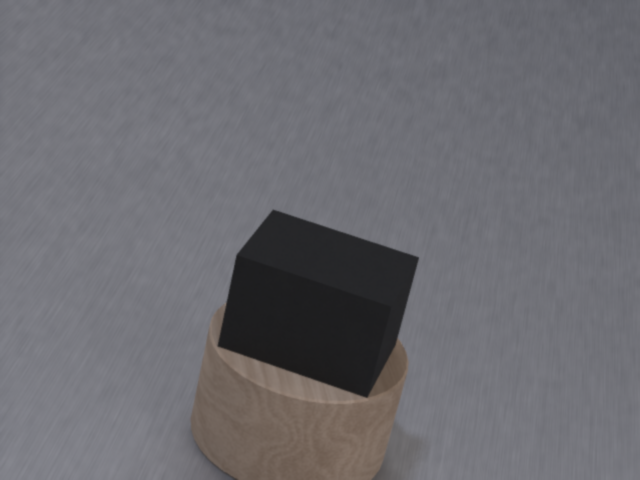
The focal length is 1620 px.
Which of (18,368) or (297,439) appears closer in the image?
(297,439)

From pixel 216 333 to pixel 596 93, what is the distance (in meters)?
0.330

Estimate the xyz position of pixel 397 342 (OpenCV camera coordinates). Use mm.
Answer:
(20, 26, 418)

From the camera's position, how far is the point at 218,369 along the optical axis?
0.397 meters

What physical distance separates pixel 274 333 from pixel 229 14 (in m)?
0.313

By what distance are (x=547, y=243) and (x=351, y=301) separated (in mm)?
185

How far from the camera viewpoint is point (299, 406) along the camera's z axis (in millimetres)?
387

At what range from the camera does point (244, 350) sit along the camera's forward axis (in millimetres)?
396

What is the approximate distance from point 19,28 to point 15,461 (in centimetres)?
27.1

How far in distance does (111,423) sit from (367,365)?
0.071m

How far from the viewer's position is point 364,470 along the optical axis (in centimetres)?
40.6

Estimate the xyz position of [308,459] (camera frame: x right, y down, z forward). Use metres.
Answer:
(-0.003, 0.054, 0.395)

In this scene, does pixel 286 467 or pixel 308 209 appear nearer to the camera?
pixel 286 467

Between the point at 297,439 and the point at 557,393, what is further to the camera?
the point at 557,393

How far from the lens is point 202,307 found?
0.470 metres

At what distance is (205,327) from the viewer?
461 mm

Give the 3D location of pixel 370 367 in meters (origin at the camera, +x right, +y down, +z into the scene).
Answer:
(0.012, 0.031, 0.388)

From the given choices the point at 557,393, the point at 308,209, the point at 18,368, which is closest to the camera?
the point at 18,368

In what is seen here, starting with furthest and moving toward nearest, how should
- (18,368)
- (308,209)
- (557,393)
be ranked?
1. (308,209)
2. (557,393)
3. (18,368)

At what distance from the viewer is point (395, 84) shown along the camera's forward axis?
65.0 cm

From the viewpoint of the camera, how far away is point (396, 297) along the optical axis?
0.384 meters

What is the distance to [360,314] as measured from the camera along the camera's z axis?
15.07 inches
